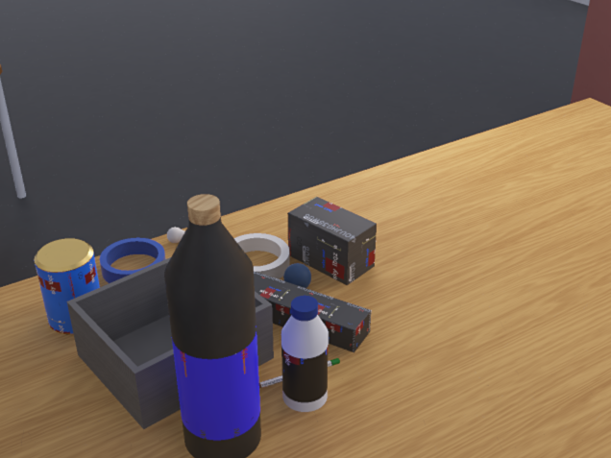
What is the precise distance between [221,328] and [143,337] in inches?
12.30

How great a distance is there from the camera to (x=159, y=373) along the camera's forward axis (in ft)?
2.984

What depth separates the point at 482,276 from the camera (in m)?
1.181

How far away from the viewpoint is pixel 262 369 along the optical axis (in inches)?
39.99

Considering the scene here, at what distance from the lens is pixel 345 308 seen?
1057mm

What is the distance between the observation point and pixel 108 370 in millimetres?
958

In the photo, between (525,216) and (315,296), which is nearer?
(315,296)

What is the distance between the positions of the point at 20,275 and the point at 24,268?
34 mm

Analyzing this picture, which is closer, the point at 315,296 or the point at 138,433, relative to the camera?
the point at 138,433

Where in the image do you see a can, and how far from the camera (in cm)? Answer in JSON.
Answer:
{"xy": [64, 278], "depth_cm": 102.0}

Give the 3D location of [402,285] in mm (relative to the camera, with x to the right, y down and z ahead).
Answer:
(139, 82, 1162)

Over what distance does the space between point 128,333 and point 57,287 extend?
0.368 feet

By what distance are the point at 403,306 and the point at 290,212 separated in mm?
216

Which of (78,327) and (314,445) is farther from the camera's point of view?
(78,327)

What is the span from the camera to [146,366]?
2.932 ft

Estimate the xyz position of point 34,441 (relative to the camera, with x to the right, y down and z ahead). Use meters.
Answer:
(-0.309, 0.242, 0.917)

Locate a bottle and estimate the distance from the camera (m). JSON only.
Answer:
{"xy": [305, 356], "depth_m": 0.907}

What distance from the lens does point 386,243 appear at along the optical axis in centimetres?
125.4

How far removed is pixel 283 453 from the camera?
2.953ft
